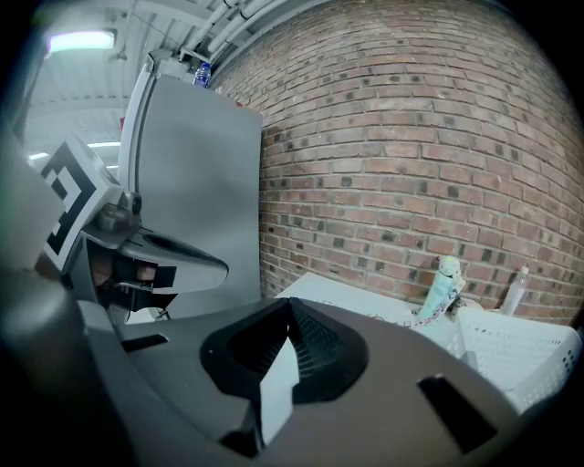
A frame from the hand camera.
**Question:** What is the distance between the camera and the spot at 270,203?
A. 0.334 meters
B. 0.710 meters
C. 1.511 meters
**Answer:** B

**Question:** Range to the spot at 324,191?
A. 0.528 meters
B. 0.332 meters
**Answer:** A

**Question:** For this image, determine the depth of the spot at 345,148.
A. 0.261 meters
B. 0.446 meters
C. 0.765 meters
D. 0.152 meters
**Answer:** B

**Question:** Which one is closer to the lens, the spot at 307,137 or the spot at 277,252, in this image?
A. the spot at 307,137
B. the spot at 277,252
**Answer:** A

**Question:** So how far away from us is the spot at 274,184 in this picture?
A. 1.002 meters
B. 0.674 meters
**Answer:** B

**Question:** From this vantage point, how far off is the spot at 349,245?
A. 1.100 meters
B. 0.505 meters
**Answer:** B

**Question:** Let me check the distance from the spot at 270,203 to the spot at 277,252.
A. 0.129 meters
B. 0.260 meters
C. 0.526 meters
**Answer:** B

